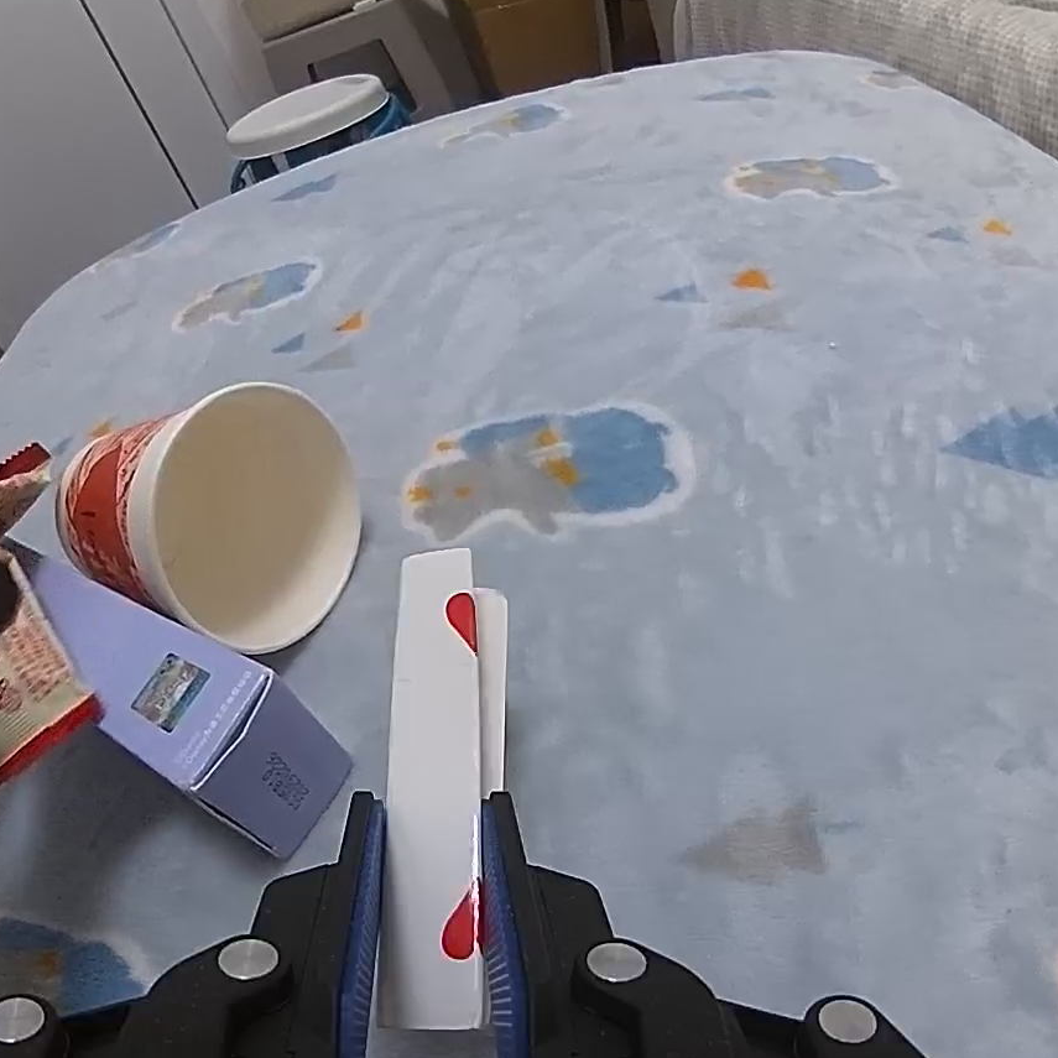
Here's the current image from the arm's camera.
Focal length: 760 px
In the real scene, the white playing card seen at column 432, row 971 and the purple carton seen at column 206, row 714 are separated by 2.9 in, point to point.
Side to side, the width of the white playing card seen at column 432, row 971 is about 0.6 in.
